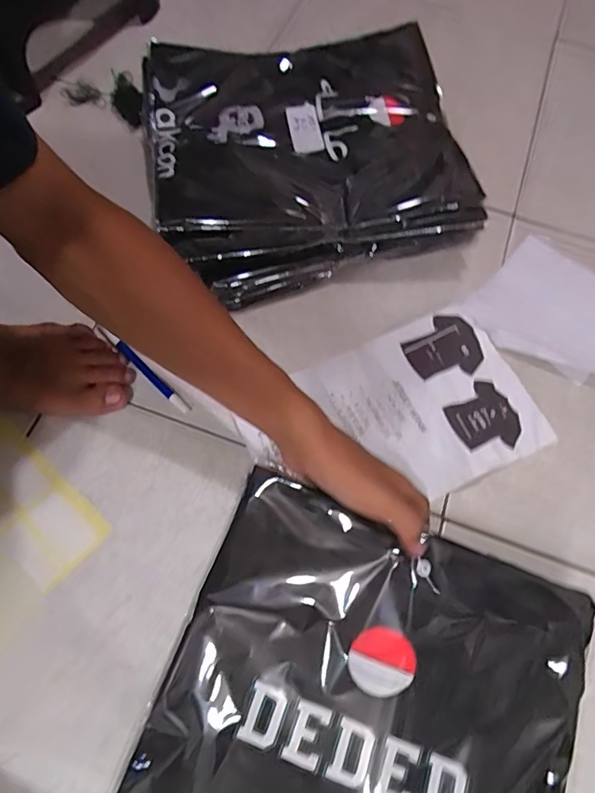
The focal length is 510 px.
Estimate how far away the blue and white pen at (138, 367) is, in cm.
52.3
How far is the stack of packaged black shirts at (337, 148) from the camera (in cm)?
59.1
